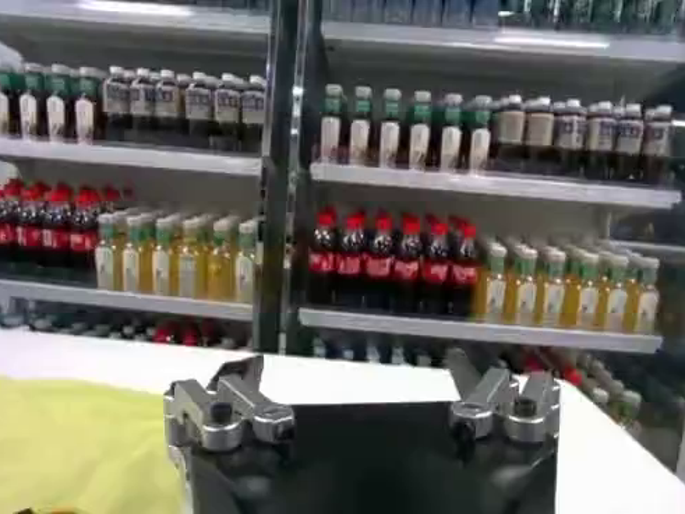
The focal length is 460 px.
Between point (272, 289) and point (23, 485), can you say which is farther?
point (272, 289)

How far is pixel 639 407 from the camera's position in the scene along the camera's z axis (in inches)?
46.21

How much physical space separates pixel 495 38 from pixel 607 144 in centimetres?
37.4

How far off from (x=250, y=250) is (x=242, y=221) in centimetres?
12.9

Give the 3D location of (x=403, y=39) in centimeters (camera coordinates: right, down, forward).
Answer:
(14.8, -52.2, 111.9)

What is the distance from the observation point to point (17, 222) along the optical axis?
1.19 m

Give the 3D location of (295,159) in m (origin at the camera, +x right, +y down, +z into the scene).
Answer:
(-0.106, -0.216, 1.042)

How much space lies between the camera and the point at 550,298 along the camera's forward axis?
44.50 inches

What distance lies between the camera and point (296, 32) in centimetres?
102.4

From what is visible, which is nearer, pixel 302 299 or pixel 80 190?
pixel 302 299

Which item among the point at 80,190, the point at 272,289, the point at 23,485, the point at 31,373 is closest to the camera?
the point at 23,485

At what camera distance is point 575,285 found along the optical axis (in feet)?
3.69

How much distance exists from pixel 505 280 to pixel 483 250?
9.4 cm

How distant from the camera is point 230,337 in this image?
4.455 ft

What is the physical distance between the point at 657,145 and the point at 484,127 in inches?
16.47

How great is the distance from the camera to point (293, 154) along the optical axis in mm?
1039

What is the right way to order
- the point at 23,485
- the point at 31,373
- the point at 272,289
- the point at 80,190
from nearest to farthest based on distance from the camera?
the point at 23,485, the point at 31,373, the point at 272,289, the point at 80,190

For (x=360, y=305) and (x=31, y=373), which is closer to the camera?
(x=31, y=373)

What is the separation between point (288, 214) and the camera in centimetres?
105.3

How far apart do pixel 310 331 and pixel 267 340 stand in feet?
0.80

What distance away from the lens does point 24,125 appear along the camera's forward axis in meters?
1.20

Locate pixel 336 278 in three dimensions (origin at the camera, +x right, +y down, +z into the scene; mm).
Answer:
(-14, 55, 1175)

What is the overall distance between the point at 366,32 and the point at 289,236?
1.720 feet
